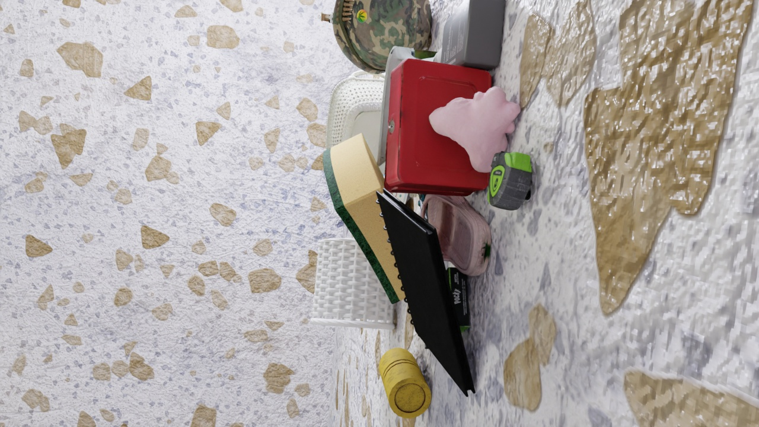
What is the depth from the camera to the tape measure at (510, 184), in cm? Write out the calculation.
Edge pixels: (510, 152), (510, 210)
True size across the view ≈ 5.9 cm
Apparent size = 210 - 152 = 58 px
Focal length ≈ 540 px
Distance = focal length × true size / apparent size = 540 × 5.9 / 58 = 54.9 cm
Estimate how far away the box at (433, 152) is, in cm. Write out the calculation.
Edge pixels: (437, 62), (437, 194)
True size across the view ≈ 16.7 cm
Apparent size = 194 - 62 = 132 px
Distance = focal length × true size / apparent size = 540 × 16.7 / 132 = 68.3 cm
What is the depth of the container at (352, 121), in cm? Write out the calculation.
Edge pixels: (382, 75), (377, 163)
True size across the view ≈ 21.2 cm
Apparent size = √((382 - 377)² + (163 - 75)²) = 88 px
Distance = focal length × true size / apparent size = 540 × 21.2 / 88 = 130.1 cm
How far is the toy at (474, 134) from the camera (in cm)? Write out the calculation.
Edge pixels: (429, 114), (490, 171)
True size across the view ≈ 9.4 cm
Apparent size = √((490 - 429)² + (171 - 114)²) = 83 px
Distance = focal length × true size / apparent size = 540 × 9.4 / 83 = 61.2 cm
